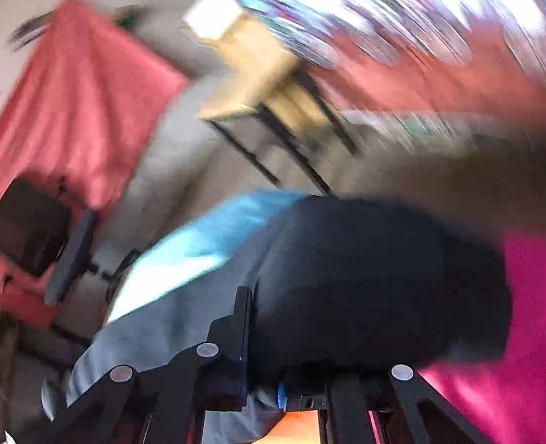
When you look at this picture and think about how far things are from the camera, which would you say is nearer, the spot at column 312, row 362 or the spot at column 168, row 218?
A. the spot at column 312, row 362
B. the spot at column 168, row 218
A.
Quick one: depth of the spot at column 163, row 184?
A. 0.9 metres
B. 0.5 metres
C. 2.8 metres
D. 1.6 metres
D.
the depth at the spot at column 134, row 152?
A. 1.0 metres
B. 2.9 metres
C. 1.4 metres
D. 2.0 metres
C.
Estimate how far from the lens the spot at column 59, row 335 is.
A. 0.3 metres
B. 0.6 metres
C. 2.5 metres
D. 1.3 metres
D.
Can you tell how far the spot at column 176, row 119 is from the camera?
A. 0.8 metres
B. 1.5 metres
C. 0.4 metres
B.
camera to the spot at column 71, row 325 distance pls
A. 0.7 metres
B. 1.3 metres
C. 2.5 metres
B.
In three-dimensional space, how far apart are the spot at column 59, row 335 and the spot at column 163, row 184?
A. 0.6 metres
B. 1.2 metres
B.
